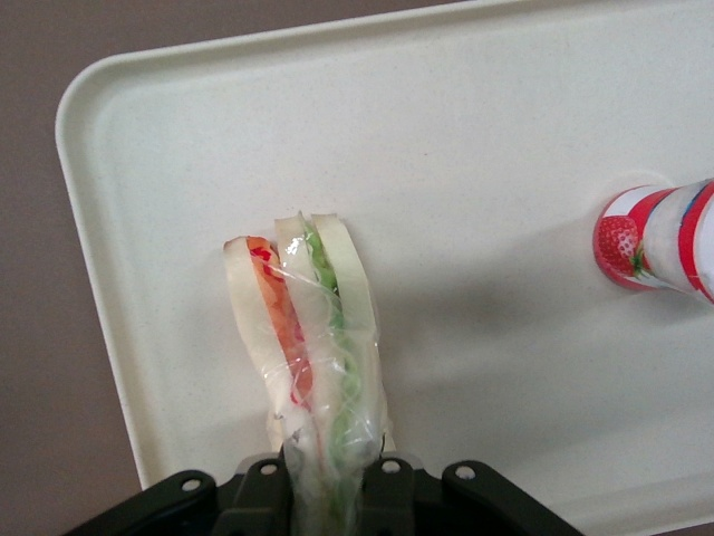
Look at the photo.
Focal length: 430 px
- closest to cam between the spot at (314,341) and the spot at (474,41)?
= spot at (314,341)
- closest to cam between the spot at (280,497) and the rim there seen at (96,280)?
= spot at (280,497)
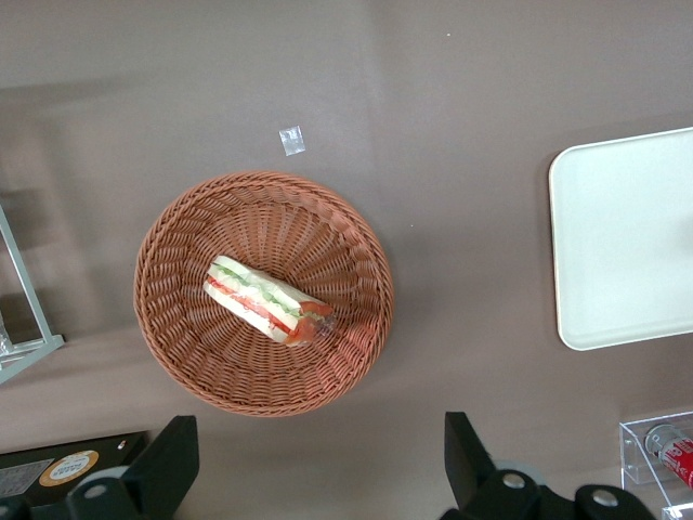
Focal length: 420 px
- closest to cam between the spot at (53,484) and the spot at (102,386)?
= spot at (53,484)
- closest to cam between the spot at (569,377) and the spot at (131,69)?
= spot at (131,69)
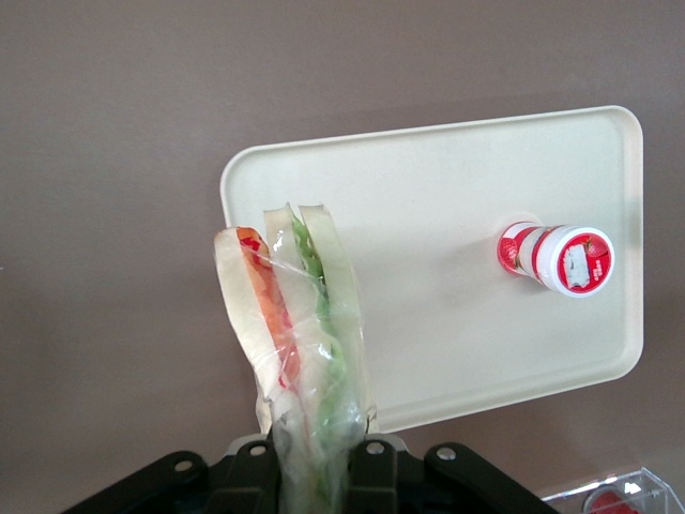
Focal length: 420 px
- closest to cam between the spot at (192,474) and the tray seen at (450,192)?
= spot at (192,474)
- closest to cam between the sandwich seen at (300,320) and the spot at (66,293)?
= sandwich seen at (300,320)
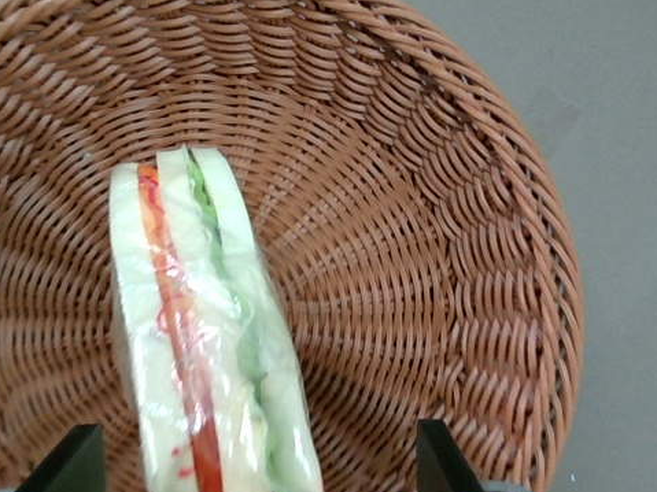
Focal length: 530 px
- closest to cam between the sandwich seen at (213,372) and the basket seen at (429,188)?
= sandwich
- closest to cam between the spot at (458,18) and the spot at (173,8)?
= spot at (173,8)
